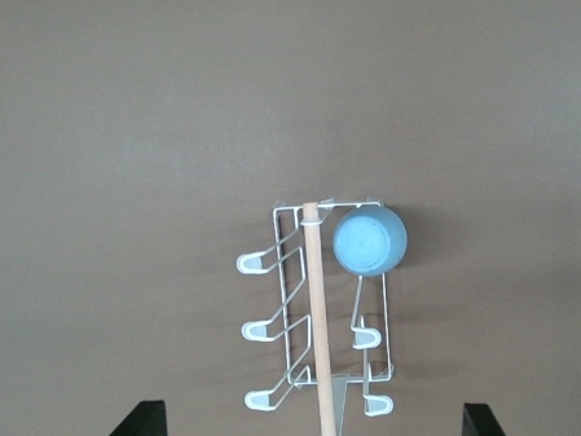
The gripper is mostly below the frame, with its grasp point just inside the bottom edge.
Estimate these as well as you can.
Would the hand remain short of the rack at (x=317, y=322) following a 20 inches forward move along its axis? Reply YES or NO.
NO
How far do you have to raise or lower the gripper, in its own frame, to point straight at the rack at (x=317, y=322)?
1.4 inches down
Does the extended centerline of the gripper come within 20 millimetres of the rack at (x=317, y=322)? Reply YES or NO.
NO
